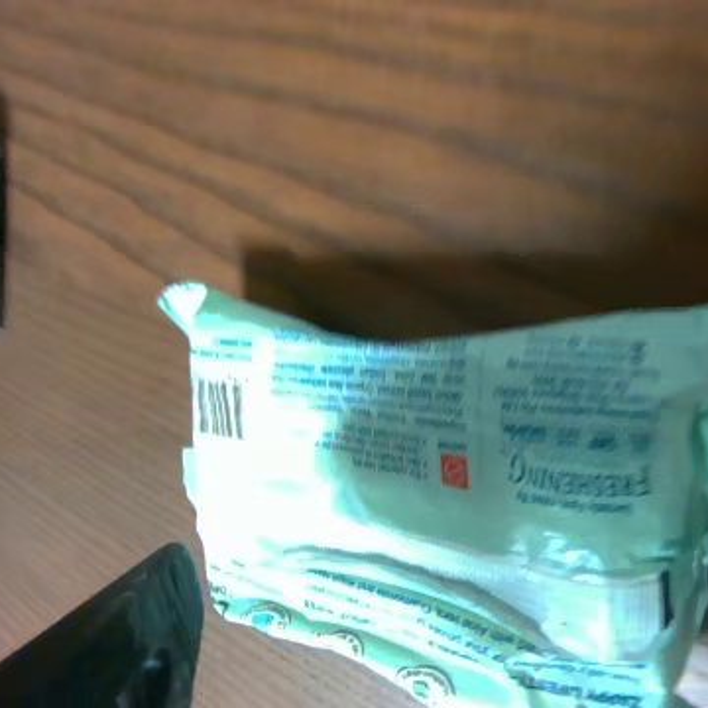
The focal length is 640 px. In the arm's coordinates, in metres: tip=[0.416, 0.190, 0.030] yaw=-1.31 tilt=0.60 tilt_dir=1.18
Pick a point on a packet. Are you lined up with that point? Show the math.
Packet: pixel (461, 472)
Going straight down, the gripper lands at: (467, 557)
Offset right in the picture ≈ -0.001 m
Offset up in the picture ≈ 0.014 m
Picture right, in the arm's axes = (cos(yaw), sin(yaw)) = (cos(-1.31), sin(-1.31)) = (0.258, -0.966)
Picture up, in the arm's axes = (-sin(yaw), cos(yaw)) = (0.966, 0.258)
Move = offset right · picture right + offset up · picture up = -0.001 · (0.258, -0.966) + 0.014 · (0.966, 0.258) = (0.013, 0.005) m
Goal = tip + move = (0.416, 0.190) + (0.013, 0.005) = (0.429, 0.195) m
Length of the move = √(0.013² + 0.005²) = 0.014 m
Lined up (within 0.02 m)? 0.014 < 0.02, so yes
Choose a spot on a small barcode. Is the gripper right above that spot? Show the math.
Small barcode: pixel (221, 410)
Going straight down, the gripper lands at: (467, 557)
Offset right in the picture ≈ -0.054 m
Offset up in the picture ≈ 0.020 m
Picture right, in the arm's axes = (cos(yaw), sin(yaw)) = (cos(-1.31), sin(-1.31)) = (0.258, -0.966)
Picture up, in the arm's axes = (-sin(yaw), cos(yaw)) = (0.966, 0.258)
Move = offset right · picture right + offset up · picture up = -0.054 · (0.258, -0.966) + 0.020 · (0.966, 0.258) = (0.005, 0.057) m
Goal = tip + move = (0.416, 0.190) + (0.005, 0.057) = (0.421, 0.247) m
Length of the move = √(0.005² + 0.057²) = 0.057 m
Lined up (within 0.02 m)? 0.057 ≥ 0.02, so no
